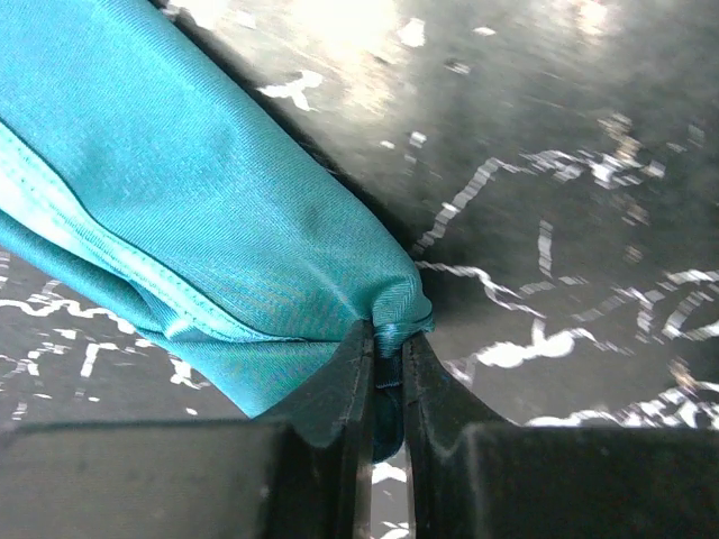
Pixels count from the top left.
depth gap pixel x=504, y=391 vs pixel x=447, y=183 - 2.4 centimetres.
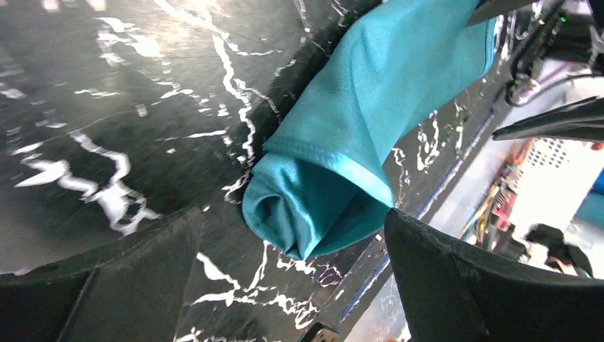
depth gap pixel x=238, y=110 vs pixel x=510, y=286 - 8.7 centimetres.
